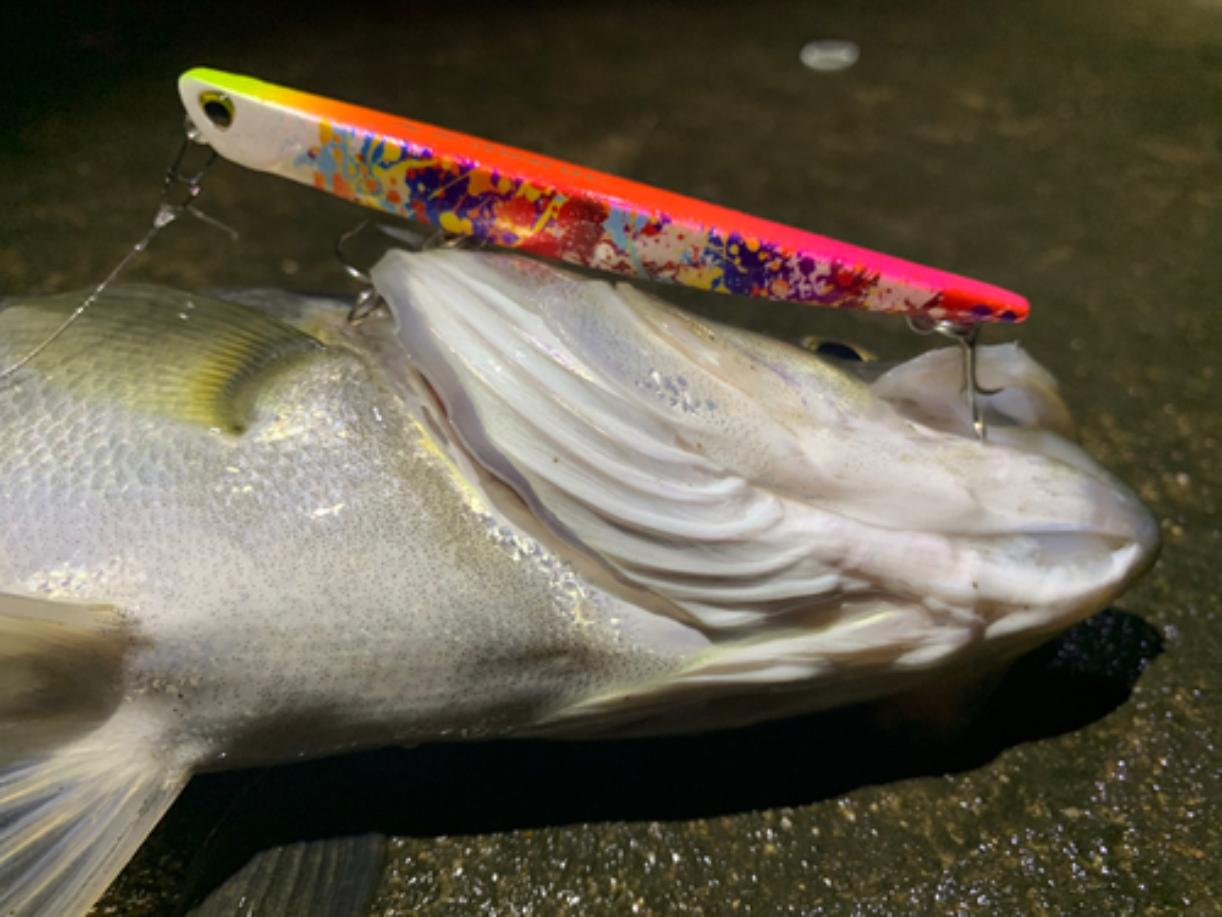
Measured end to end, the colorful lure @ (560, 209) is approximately 13 centimetres.
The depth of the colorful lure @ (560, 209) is 18 centimetres.
